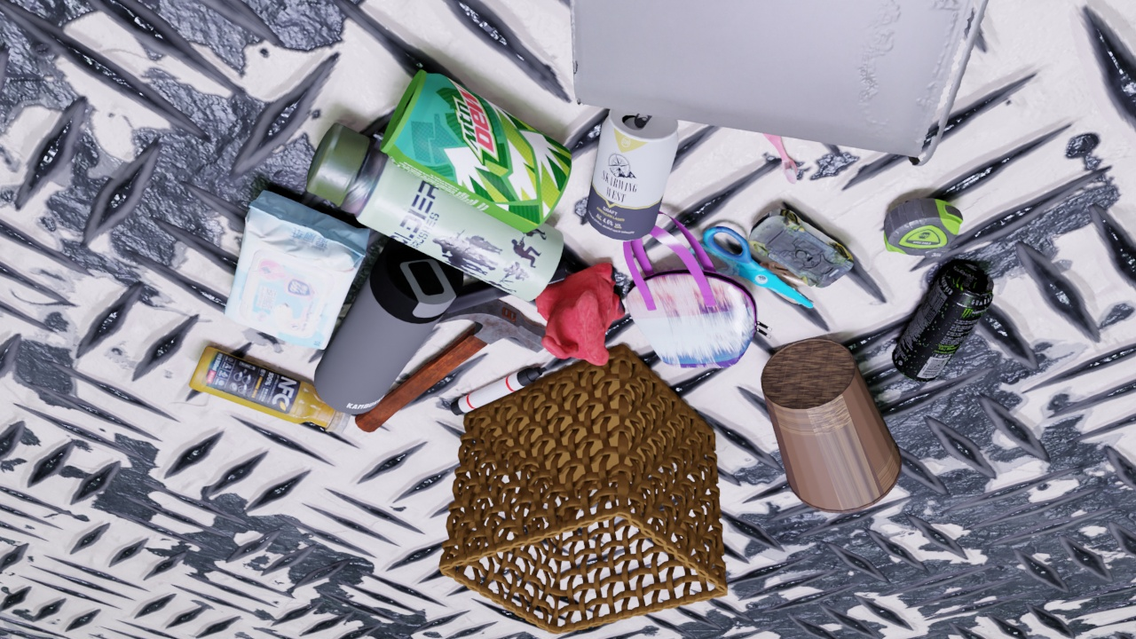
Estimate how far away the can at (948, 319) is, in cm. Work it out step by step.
Edge pixels: (978, 263), (906, 376)
True span across the line of sight ≈ 13.6 cm
Span in pixels = √((978 - 906)² + (376 - 263)²) = 134 px
Focal length ≈ 810 px
Distance = focal length × true span / span in pixels = 810 × 13.6 / 134 = 82.2 cm
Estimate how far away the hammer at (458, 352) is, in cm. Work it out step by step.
Edge pixels: (355, 418), (544, 326)
True span across the line of sight ≈ 24.8 cm
Span in pixels = √((544 - 355)² + (418 - 326)²) = 210 px
Distance = focal length × true span / span in pixels = 810 × 24.8 / 210 = 95.7 cm
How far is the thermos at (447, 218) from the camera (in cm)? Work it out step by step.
Edge pixels: (314, 156), (555, 273)
True span across the line of sight ≈ 24.3 cm
Span in pixels = √((555 - 314)² + (273 - 156)²) = 268 px
Distance = focal length × true span / span in pixels = 810 × 24.3 / 268 = 73.4 cm
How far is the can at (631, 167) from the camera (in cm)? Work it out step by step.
Edge pixels: (643, 115), (619, 240)
True span across the line of sight ≈ 10.9 cm
Span in pixels = √((643 - 619)² + (240 - 115)²) = 127 px
Distance = focal length × true span / span in pixels = 810 × 10.9 / 127 = 69.5 cm
